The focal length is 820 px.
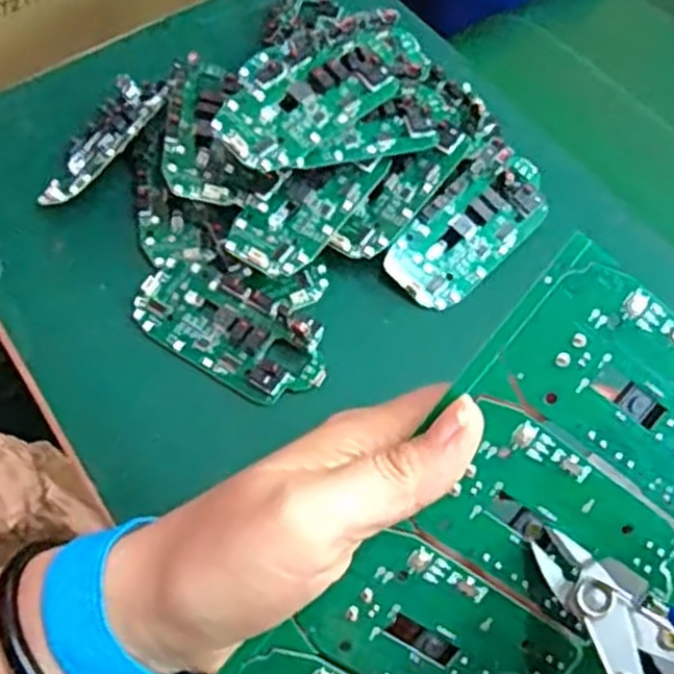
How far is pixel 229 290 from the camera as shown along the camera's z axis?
40.0 cm

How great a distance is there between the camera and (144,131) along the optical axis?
0.437m

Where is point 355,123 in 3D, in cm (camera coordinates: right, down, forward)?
(0.9, -10.3, 39.7)

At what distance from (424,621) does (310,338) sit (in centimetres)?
16.6

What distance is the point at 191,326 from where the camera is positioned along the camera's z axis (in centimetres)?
39.5

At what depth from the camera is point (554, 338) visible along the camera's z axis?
22.6 centimetres

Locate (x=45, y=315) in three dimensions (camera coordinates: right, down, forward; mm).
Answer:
(-142, -10, 407)

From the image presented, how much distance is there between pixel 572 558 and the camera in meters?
0.242

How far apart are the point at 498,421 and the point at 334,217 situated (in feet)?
0.610

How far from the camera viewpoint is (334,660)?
0.809 feet

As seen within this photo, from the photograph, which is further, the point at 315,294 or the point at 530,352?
the point at 315,294

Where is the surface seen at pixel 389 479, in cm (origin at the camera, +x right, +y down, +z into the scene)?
(1.4, 3.7, 21.3)

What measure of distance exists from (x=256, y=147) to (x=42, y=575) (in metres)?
0.216

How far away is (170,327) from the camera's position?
1.298 feet

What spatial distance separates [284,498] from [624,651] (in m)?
0.109

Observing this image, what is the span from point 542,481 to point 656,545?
0.154 ft

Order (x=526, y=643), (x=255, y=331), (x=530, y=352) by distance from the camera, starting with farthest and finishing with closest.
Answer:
(x=255, y=331) > (x=526, y=643) > (x=530, y=352)

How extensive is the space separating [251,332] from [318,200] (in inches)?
2.83

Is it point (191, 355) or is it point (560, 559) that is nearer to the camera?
point (560, 559)

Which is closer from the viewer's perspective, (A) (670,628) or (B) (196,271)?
(A) (670,628)

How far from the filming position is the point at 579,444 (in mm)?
237

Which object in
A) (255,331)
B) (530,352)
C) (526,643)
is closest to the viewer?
(530,352)

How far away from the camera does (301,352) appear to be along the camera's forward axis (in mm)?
384
